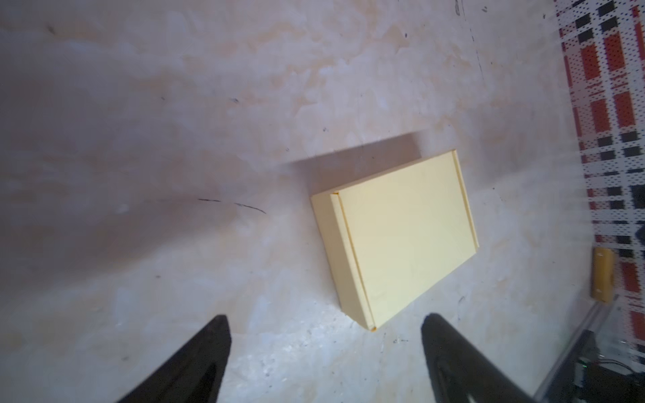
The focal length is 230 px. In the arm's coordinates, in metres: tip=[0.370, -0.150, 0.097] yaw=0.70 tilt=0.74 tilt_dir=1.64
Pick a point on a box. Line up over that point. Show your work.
Box: at (402, 240)
Going straight down, the gripper lands at: (267, 281)
Error right in the picture ~ 0.099 m
Error up in the picture ~ 0.028 m
Picture right, in the arm's axes = (cos(yaw), sin(yaw)) = (cos(0.70), sin(0.70)) = (0.765, 0.644)
Picture up, in the arm's axes = (-sin(yaw), cos(yaw)) = (-0.644, 0.765)
Move = error right * picture right + error up * picture up = 0.099 * (0.765, 0.644) + 0.028 * (-0.644, 0.765) = (0.058, 0.085) m
Goal = tip + move = (0.370, -0.150) + (0.058, 0.085) = (0.428, -0.065) m
Distance to move = sqrt(0.058**2 + 0.085**2) = 0.103 m
Lined up before moving (within 0.02 m)? 0.103 >= 0.02, so no
